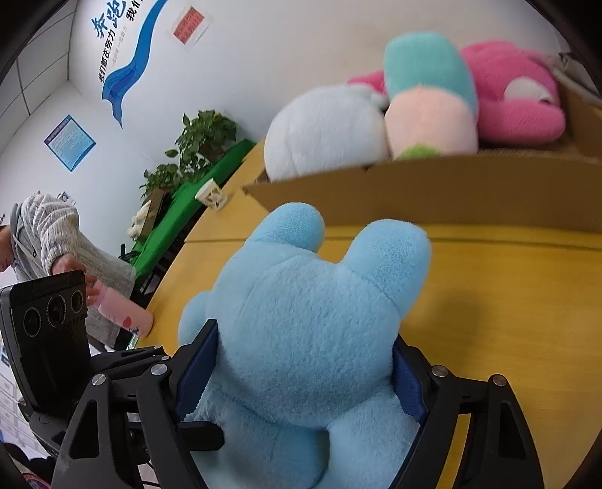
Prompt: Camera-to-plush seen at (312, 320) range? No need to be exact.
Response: 3 inches.

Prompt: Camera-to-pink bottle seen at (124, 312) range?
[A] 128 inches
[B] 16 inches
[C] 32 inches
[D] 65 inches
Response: B

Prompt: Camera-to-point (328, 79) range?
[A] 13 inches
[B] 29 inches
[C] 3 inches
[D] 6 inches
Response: B

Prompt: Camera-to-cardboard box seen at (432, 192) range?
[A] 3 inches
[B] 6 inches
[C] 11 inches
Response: B

